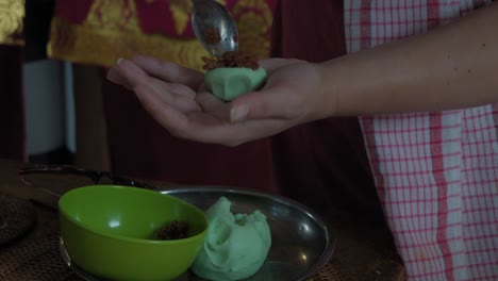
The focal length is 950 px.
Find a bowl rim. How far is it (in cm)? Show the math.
Pixel: (126, 237)
Opposite edges: (57, 204), (208, 228)
Size in pixels = √((208 - 57)² + (228 - 204)²) = 153 px
Actual size ≈ 11.1 cm
Depth = focal length × actual size / size in pixels = 950 × 11.1 / 153 = 68.9 cm
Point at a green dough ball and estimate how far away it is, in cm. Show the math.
Pixel: (233, 81)
Opposite edges: (205, 84), (265, 78)
Size in pixels = √((265 - 205)² + (84 - 78)²) = 60 px
Actual size ≈ 5.1 cm
Depth = focal length × actual size / size in pixels = 950 × 5.1 / 60 = 80.8 cm
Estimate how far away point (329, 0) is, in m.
0.95
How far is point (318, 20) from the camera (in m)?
0.99
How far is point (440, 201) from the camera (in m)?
0.83
